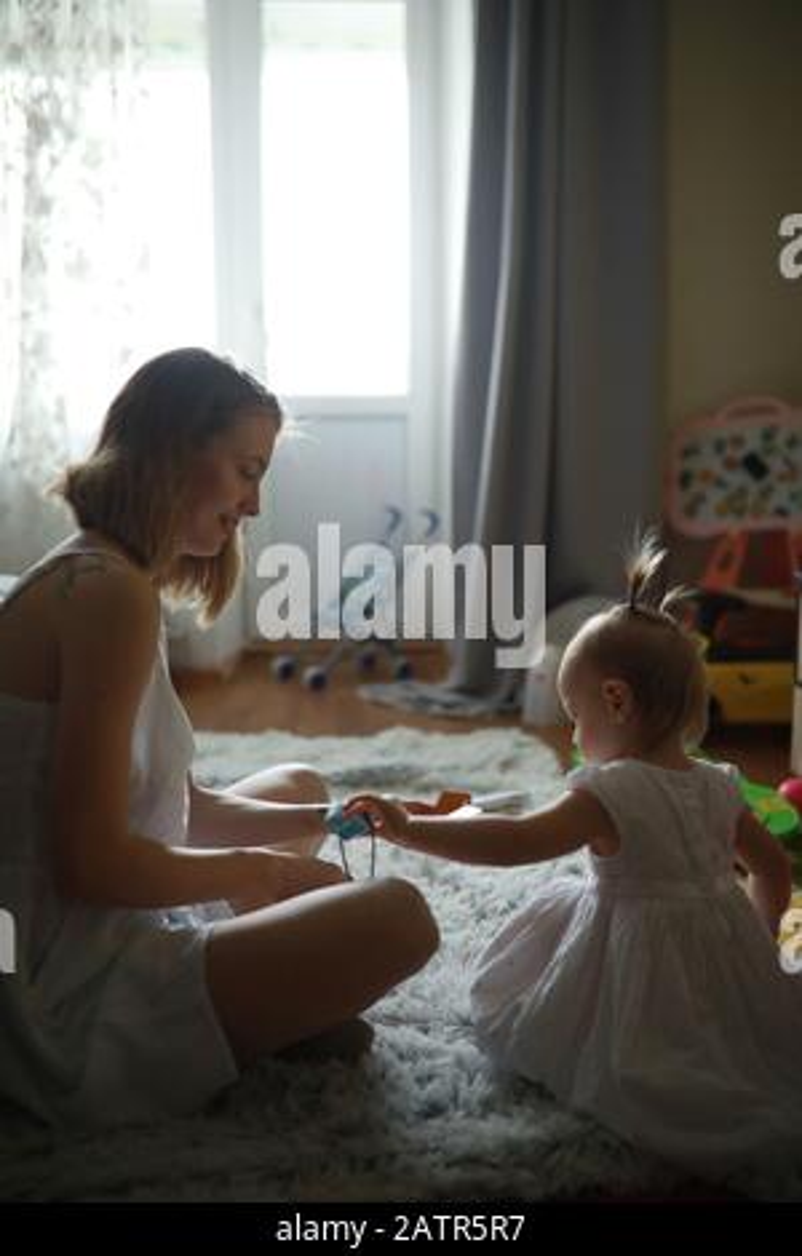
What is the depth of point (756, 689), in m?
2.783
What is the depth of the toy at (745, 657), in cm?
285.9
